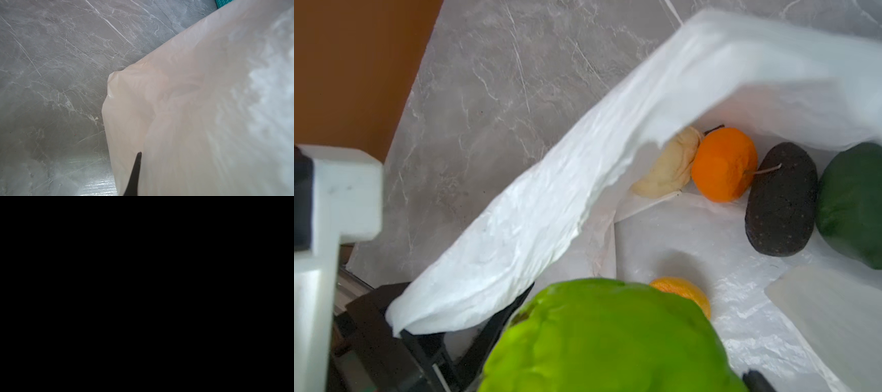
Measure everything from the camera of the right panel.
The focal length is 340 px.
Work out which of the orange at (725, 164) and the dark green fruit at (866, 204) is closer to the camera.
The dark green fruit.
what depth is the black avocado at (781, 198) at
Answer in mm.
~269 mm.
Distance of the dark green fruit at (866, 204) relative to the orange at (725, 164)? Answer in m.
~0.102 m.
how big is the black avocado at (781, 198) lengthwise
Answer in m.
~0.089 m.
